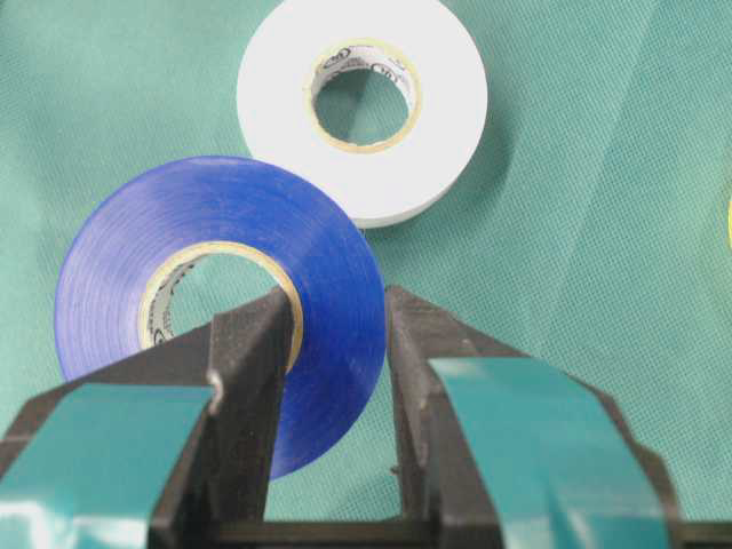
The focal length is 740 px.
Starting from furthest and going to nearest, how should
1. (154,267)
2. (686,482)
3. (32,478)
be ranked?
1. (686,482)
2. (154,267)
3. (32,478)

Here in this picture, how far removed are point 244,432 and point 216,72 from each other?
167 mm

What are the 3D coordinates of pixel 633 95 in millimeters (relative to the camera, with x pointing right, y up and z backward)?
(90, 63, -246)

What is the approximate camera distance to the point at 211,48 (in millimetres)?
246

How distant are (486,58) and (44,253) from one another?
157mm

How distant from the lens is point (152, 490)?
0.077m

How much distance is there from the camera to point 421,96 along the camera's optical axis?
22.6 centimetres

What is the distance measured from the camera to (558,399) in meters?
0.089

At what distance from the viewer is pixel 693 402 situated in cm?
23.5

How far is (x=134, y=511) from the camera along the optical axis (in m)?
0.077

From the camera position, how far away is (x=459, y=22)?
0.228m

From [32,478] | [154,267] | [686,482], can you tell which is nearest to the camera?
[32,478]

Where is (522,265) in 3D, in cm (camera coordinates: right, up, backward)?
(5.2, 0.6, -23.9)

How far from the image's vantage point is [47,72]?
24.4cm

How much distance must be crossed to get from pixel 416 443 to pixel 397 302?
3.3 centimetres

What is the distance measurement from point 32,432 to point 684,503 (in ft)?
0.689

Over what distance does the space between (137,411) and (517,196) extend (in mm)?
180

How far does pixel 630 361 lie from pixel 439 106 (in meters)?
0.101

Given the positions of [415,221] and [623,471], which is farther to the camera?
[415,221]

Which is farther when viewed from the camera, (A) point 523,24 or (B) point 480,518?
(A) point 523,24

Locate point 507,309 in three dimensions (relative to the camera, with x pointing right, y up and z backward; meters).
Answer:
(0.047, -0.008, -0.238)

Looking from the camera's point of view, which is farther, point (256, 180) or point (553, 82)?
point (553, 82)

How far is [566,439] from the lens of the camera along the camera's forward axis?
8.0 cm
